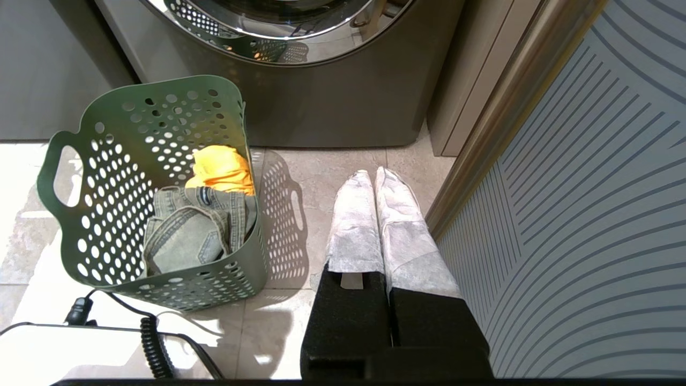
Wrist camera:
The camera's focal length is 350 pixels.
Depth order question: does the floor at (332, 161) come after the clothes at (214, 203) going away from the camera? Write 1 for yes and 0 for no. 1
Compute the depth of pixel (561, 192) in camera coordinates. 299 millimeters
Tell me how far it is between pixel (47, 298) and the clothes at (214, 203). 409 millimeters
How far is the laundry basket at (149, 193) from where the picture was taken? 755 millimeters
Quick one: depth of pixel (484, 320)? 435 millimeters
What's the depth of pixel (104, 332) in this frame? 674 millimeters
From the camera, how far is pixel (47, 298)? 718 millimeters
the depth at pixel (373, 82)? 748 millimeters
